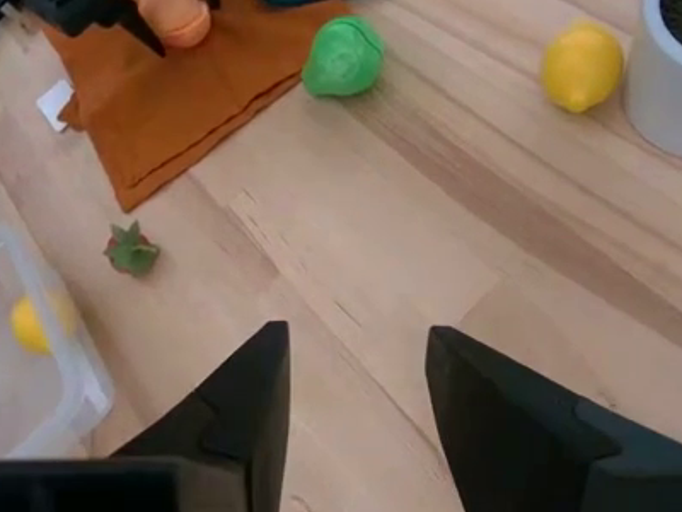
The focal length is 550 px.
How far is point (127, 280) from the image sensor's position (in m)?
0.408

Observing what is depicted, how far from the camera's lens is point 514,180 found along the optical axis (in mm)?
345

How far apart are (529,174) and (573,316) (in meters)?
0.089

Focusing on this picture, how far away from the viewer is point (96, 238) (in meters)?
0.430

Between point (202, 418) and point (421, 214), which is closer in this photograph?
point (202, 418)

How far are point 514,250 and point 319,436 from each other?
158 mm

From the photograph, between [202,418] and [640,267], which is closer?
[202,418]

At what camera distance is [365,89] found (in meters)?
0.383

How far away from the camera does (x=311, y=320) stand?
0.354m

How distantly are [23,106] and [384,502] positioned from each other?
0.481 m

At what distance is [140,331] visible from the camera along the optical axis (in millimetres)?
390

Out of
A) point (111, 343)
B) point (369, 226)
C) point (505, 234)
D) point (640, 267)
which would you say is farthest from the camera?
point (111, 343)

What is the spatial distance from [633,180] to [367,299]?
165 millimetres

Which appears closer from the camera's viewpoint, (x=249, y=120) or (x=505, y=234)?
(x=505, y=234)

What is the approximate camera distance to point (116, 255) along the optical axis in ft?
1.253

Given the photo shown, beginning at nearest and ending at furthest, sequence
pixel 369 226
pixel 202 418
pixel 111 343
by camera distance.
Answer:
pixel 202 418
pixel 369 226
pixel 111 343

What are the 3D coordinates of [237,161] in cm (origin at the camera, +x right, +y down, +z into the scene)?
(-7.8, -7.1, 41.2)

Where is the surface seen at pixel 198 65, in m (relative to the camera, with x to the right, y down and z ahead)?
(-0.118, -0.157, 0.450)

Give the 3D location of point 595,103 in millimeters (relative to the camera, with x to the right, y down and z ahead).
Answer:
(144, -87, 325)

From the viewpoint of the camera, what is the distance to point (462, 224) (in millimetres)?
345

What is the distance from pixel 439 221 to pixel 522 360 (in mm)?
96

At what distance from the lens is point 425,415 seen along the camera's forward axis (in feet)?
1.035

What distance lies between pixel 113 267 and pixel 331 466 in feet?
0.743
